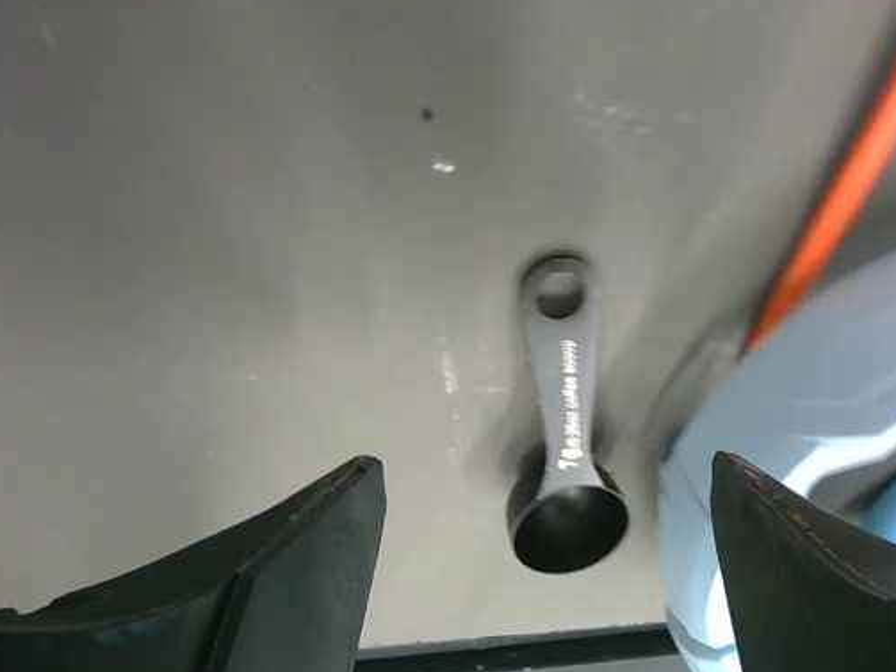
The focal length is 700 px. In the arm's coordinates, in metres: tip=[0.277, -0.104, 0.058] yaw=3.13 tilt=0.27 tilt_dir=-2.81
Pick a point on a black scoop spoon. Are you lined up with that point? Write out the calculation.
Black scoop spoon: at (569, 517)
Spot straight below the gripper: (501, 336)
Gap right in the picture ≈ 0.016 m
Gap up in the picture ≈ -0.069 m
Picture right, in the arm's axes = (cos(yaw), sin(yaw)) = (cos(3.13), sin(3.13)) = (-1.000, 0.012)
Picture up, in the arm's axes = (-sin(yaw), cos(yaw)) = (-0.012, -1.000)
Move = gap right * picture right + gap up * picture up = 0.016 * (-1.000, 0.012) + (-0.069) * (-0.012, -1.000) = (-0.015, 0.069) m
Goal = tip + move = (0.277, -0.104) + (-0.015, 0.069) = (0.262, -0.035) m
Distance to move = sqrt((-0.015)^2 + 0.069^2) = 0.071 m
Lined up (within 0.02 m)? 0.071 >= 0.02, so no
